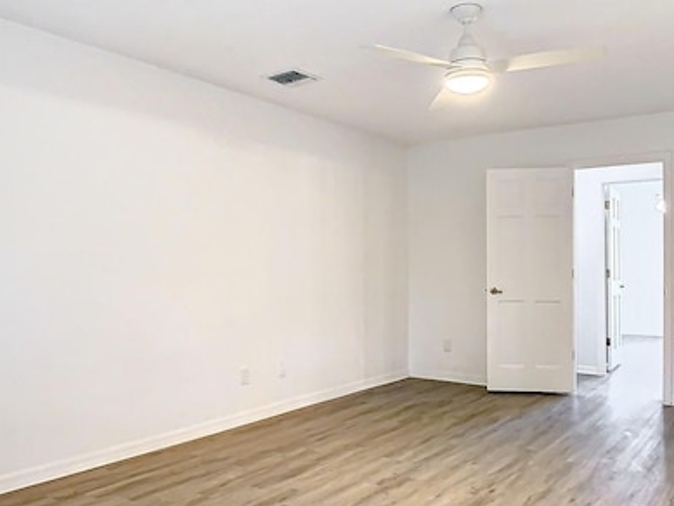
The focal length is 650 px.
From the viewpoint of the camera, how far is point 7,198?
11.5 feet

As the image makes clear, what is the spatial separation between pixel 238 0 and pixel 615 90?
9.99 ft

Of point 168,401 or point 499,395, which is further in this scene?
point 499,395

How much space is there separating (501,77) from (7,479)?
3965 mm

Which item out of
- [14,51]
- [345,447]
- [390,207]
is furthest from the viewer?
[390,207]

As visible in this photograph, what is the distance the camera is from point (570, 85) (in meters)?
4.73

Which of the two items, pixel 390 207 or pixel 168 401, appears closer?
pixel 168 401

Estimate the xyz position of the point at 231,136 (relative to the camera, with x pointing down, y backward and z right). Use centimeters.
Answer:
(-87, -488, -79)

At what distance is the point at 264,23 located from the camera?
354 cm

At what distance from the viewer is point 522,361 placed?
20.0 ft

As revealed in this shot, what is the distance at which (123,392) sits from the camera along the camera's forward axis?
4049mm

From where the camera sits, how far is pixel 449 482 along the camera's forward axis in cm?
360

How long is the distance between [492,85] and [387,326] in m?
2.80

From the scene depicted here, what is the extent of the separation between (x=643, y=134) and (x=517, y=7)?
296cm

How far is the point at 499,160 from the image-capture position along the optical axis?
6.44 m

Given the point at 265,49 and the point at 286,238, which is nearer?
the point at 265,49

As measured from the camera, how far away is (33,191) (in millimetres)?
3627

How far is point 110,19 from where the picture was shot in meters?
3.51

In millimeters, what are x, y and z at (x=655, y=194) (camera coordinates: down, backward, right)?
(-961, -10774, 5320)

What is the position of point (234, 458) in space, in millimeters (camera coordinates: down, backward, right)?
(1301, -4040, -646)

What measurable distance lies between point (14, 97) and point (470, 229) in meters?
4.41

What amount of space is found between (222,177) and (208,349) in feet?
4.14

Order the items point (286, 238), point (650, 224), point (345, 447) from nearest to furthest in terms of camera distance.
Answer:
point (345, 447)
point (286, 238)
point (650, 224)
